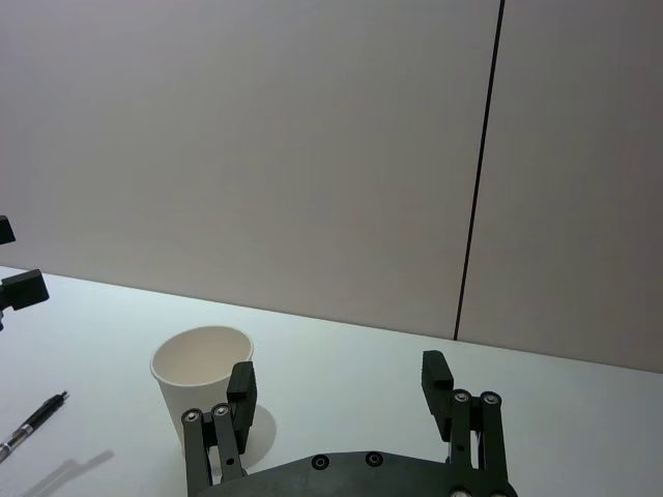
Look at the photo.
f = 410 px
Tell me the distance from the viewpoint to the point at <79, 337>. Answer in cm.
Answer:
60.9
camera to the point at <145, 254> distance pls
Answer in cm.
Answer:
74.3
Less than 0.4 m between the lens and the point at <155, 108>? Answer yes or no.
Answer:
No
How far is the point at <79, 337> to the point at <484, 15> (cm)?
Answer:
71.1
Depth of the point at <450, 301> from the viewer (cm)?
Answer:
63.0
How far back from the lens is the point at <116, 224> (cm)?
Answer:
73.3
